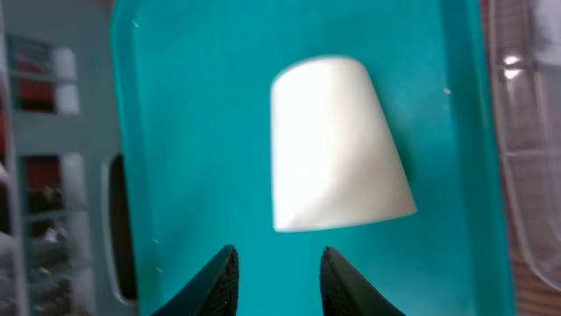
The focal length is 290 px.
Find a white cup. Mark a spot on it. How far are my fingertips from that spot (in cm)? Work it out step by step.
Where the fingertips would meet: pixel (277, 261), depth ≈ 9.5 cm
White cup: pixel (342, 187), depth ≈ 14.3 cm
Forward = object depth - fingertip depth = 14.3 - 9.5 = 4.8 cm
Right of the fingertips ≈ 3.2 cm
Down from the fingertips ≈ -1.9 cm
Distance = sqrt(forward^2 + right^2 + down^2) = sqrt(4.8^2 + 3.2^2 + (-1.9)^2) = 6.1 cm
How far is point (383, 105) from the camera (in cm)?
18.1
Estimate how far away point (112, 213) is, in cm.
27.8
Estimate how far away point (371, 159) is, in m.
0.146
